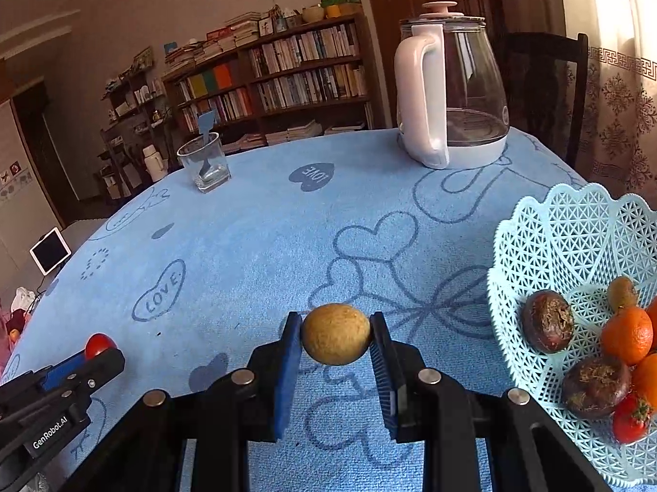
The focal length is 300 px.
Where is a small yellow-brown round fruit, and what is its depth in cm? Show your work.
Pixel: (335, 332)
Edges: (335, 303), (335, 365)
Size in pixels = 365 - 303 = 62 px
Actual size ≈ 2.4 cm
Depth = focal length · actual size / size in pixels = 300 · 2.4 / 62 = 11.6 cm
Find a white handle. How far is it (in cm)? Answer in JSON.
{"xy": [420, 68], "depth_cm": 22.9}
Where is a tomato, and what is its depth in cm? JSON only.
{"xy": [96, 343], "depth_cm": 14.7}
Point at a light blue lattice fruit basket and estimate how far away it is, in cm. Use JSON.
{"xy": [570, 243], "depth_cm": 17.3}
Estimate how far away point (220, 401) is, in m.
0.066
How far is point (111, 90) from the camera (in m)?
2.123
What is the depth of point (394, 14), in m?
1.368
